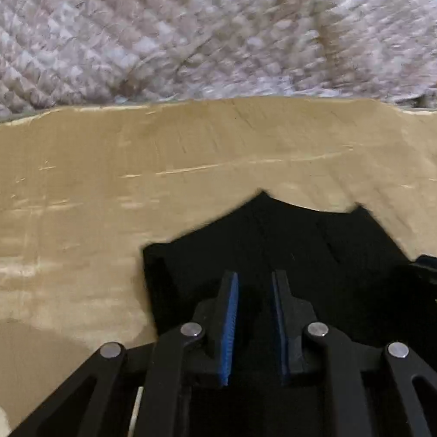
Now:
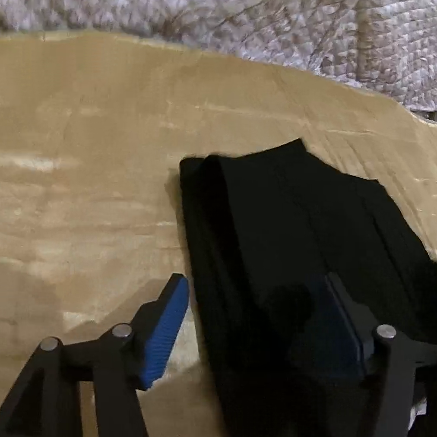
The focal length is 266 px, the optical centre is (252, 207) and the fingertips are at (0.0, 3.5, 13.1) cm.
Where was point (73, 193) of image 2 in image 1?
[55, 295]
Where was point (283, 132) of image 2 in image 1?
[252, 178]
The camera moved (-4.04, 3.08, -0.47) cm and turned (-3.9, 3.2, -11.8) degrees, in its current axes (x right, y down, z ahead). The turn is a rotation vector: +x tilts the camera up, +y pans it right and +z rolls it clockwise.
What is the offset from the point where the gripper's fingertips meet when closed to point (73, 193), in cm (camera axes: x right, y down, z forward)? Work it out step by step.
In image 1: (55, 295)
Lens distortion: too large to triangulate
Estimated depth ≈ 14.0 cm
Right of the camera ≈ -11.2 cm
Down from the camera ≈ -0.9 cm
From the fingertips = (right, down, depth) − fingertips = (-11.2, -0.9, 14.0) − (0.0, 3.5, 13.1) = (-11.2, -4.4, 0.9) cm
Between the fingers? no
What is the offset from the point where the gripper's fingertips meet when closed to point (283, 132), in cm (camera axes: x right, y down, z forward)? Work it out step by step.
In image 1: (252, 178)
Lens distortion: small
Without the rotation = (252, 178) rotated by (3.9, -3.2, 11.8) degrees = (245, 159)
Parallax in x = 245 − 283 = -38 px
Pixels from centre = 245 − 252 = -7 px
Depth = (focal length × move right − pixels from centre × move ahead) / parallax = (266 × (-4.04) − (-7) × (-0.47)) / (-38) = (-1074.64 − 3.29) / (-38) = -1077.93 / (-38) = 28.4 cm
Right of the camera ≈ 3.4 cm
Down from the camera ≈ -8.3 cm
From the fingertips = (right, down, depth) − fingertips = (3.4, -8.3, 28.4) − (0.0, 3.5, 13.1) = (3.4, -11.8, 15.3) cm
Between the fingers? no
